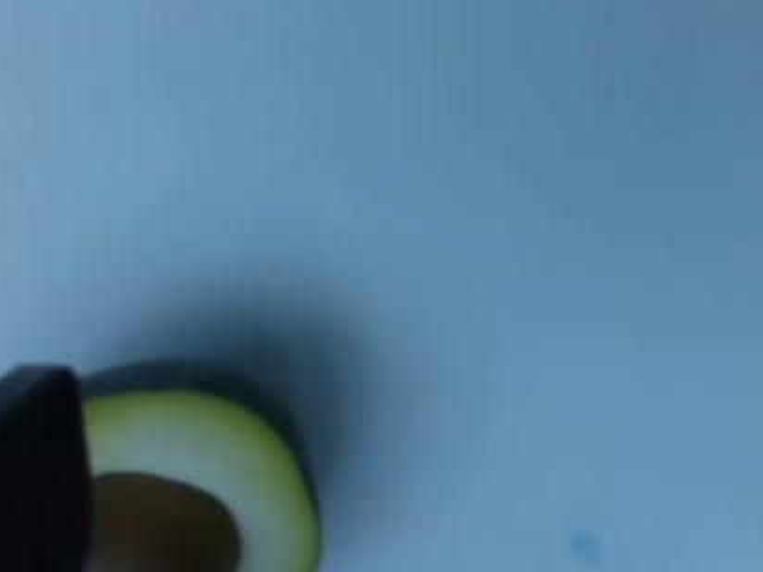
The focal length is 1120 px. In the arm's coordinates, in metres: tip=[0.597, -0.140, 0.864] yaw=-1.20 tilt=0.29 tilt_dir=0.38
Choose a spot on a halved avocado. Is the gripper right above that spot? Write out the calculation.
Halved avocado: pixel (202, 489)
Spot straight below the gripper: (493, 209)
Gap right in the picture ≈ -0.053 m
Gap up in the picture ≈ -0.046 m
Picture right, in the arm's axes = (cos(yaw), sin(yaw)) = (cos(-1.20), sin(-1.20)) = (0.362, -0.932)
Picture up, in the arm's axes = (-sin(yaw), cos(yaw)) = (0.932, 0.362)
Move = gap right · picture right + gap up · picture up = -0.053 · (0.362, -0.932) + (-0.046) · (0.932, 0.362) = (-0.062, 0.033) m
New position = tip + move = (0.597, -0.140) + (-0.062, 0.033) = (0.535, -0.107) m
Distance to move = √((-0.062)² + 0.033²) = 0.070 m
Lined up (within 0.02 m)? 0.070 ≥ 0.02, so no
